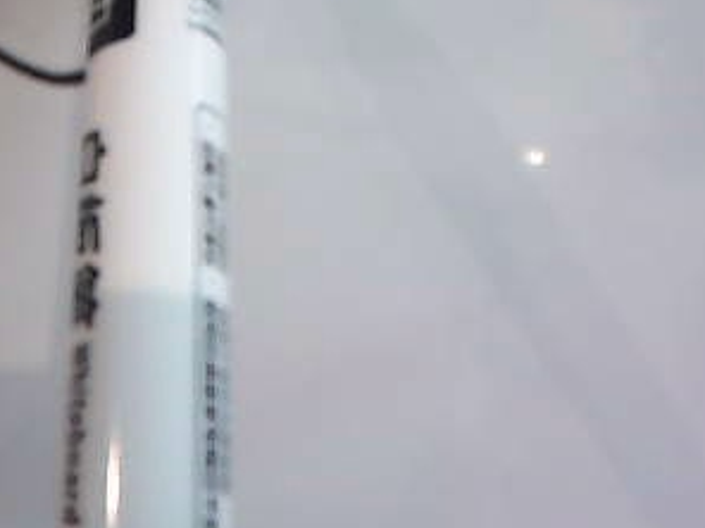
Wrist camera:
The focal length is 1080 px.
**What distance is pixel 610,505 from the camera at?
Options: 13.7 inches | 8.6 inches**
8.6 inches

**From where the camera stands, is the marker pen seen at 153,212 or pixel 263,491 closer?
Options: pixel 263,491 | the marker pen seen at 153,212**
the marker pen seen at 153,212

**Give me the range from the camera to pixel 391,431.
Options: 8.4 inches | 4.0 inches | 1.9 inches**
8.4 inches

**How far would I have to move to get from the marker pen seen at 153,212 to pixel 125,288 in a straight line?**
0.3 inches

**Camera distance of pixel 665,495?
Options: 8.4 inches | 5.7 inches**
8.4 inches

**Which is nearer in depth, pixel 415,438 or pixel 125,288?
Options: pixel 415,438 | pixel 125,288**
pixel 125,288

